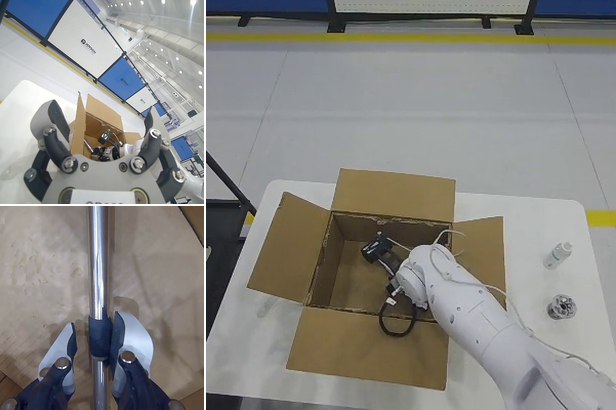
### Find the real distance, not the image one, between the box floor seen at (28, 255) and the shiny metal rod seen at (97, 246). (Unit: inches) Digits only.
2.6

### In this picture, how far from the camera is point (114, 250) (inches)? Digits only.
5.0

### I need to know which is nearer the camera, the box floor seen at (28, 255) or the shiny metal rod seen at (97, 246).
shiny metal rod

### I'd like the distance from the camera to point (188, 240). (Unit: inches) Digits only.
4.7

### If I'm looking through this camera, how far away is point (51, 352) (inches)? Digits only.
3.8

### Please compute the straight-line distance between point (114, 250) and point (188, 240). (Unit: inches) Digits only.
2.3

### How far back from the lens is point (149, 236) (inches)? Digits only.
4.9

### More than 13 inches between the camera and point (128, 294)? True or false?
False.

